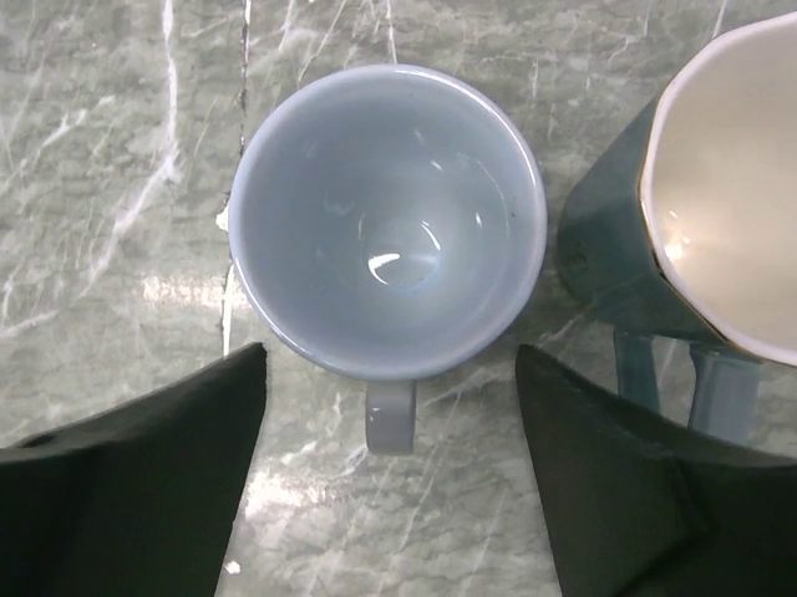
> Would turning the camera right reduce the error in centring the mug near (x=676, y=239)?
Yes
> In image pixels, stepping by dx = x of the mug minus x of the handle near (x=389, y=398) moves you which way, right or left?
Right
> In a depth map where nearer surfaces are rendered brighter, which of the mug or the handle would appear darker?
The mug
